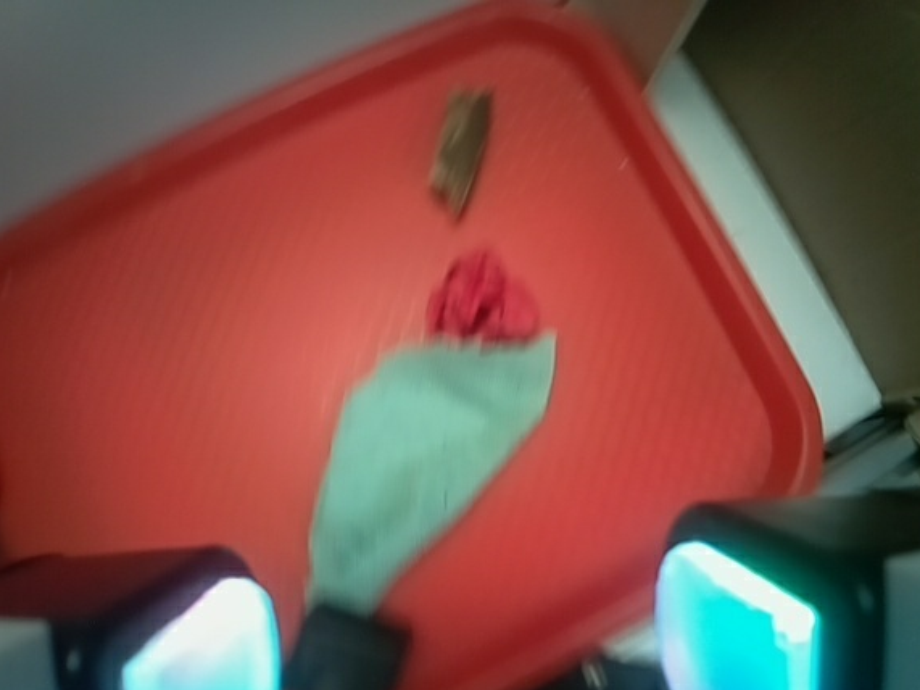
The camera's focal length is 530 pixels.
The estimated length of the pale green cloth is 5.3 inches.
The physical width of the pale green cloth comes out to 3.0 inches.
The 3D distance between the pale green cloth seen at (443, 411) and the red tray seen at (186, 315) comes to 5.3 inches.
